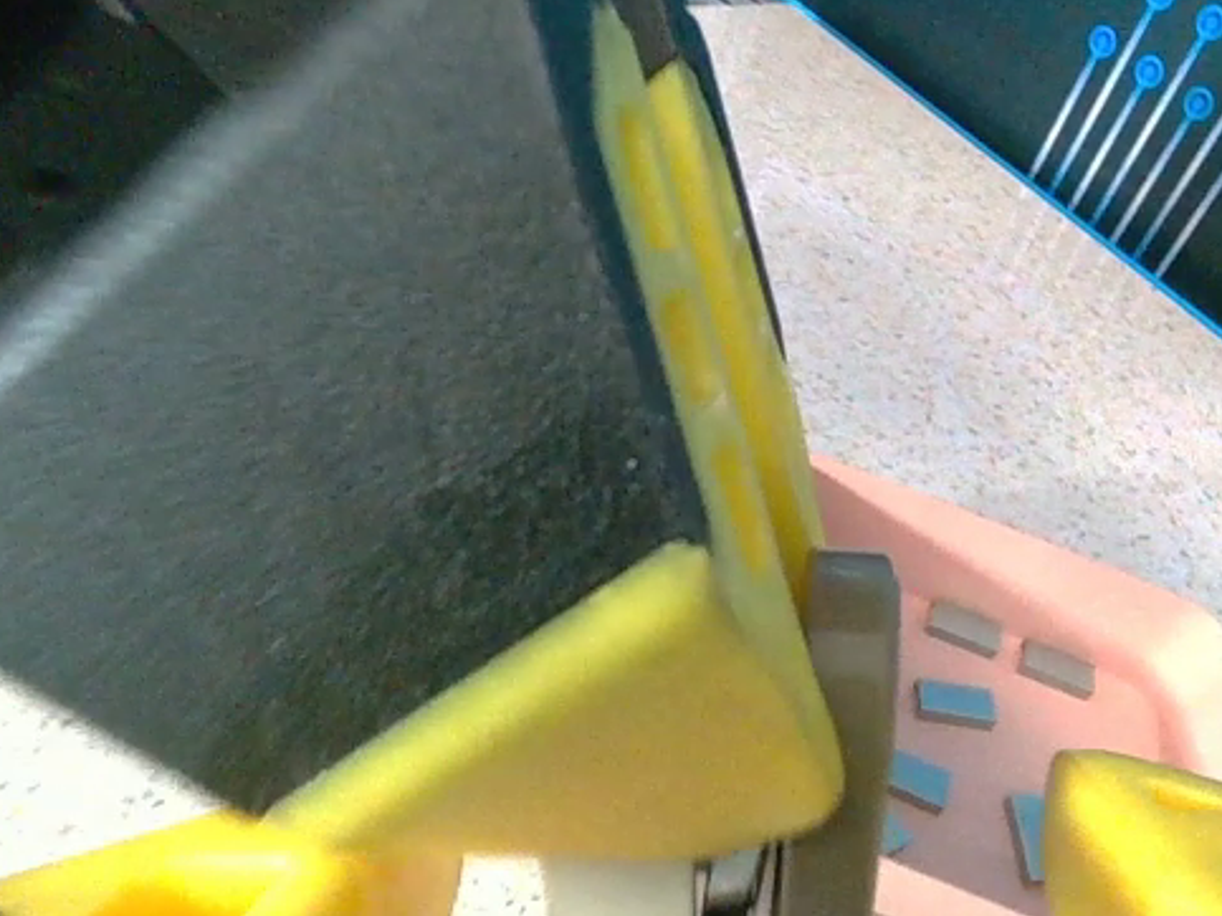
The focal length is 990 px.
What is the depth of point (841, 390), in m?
0.441
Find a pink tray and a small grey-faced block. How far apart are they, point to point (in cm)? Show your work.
Pink tray: at (1172, 702), depth ~ 34.4 cm
Small grey-faced block: at (1043, 664), depth ~ 35.1 cm
Difference in the image plane ~ 4.5 cm
Depth difference = 35.1 - 34.4 = 0.7 cm
Straight-line distance = sqrt(difference in the image plane**2 + depth difference**2) = sqrt(4.5**2 + 0.7**2) = 4.6 cm
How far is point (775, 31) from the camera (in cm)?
71.0
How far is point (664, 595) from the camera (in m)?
0.050
